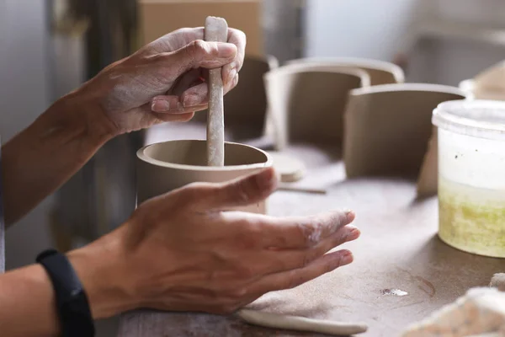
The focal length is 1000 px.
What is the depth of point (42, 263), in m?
0.66
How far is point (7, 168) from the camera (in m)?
0.89
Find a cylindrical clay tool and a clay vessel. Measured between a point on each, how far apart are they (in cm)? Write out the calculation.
Cylindrical clay tool: pixel (216, 95), depth ≈ 76.0 cm
Clay vessel: pixel (193, 167), depth ≈ 69.8 cm
Offset in the image plane ≈ 5.7 cm
Depth offset = 76.0 - 69.8 = 6.2 cm
Straight-line distance = sqrt(offset in the image plane^2 + depth offset^2) = sqrt(5.7^2 + 6.2^2) = 8.4 cm
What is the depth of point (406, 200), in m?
0.93
